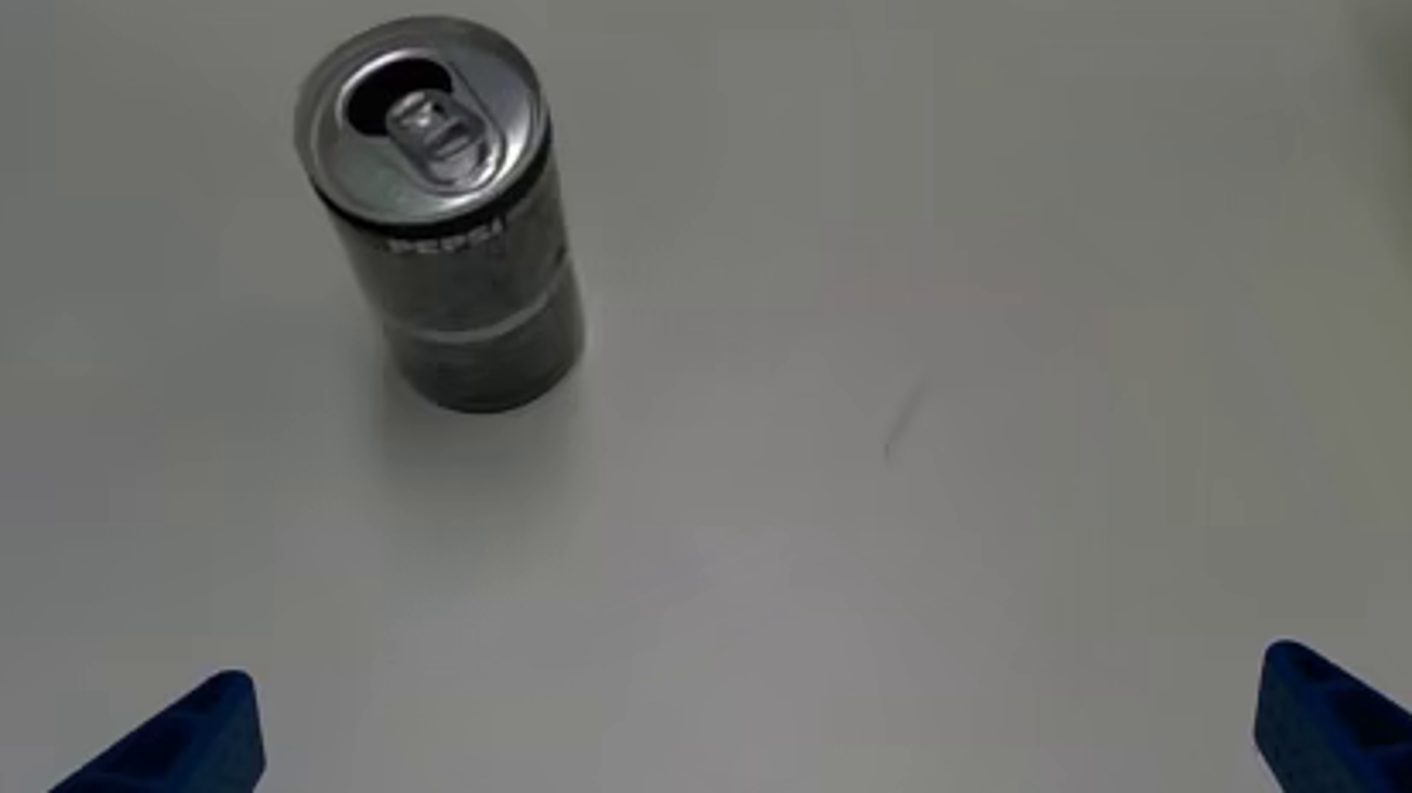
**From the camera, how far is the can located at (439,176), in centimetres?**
27.4

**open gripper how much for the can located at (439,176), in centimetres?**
4.9

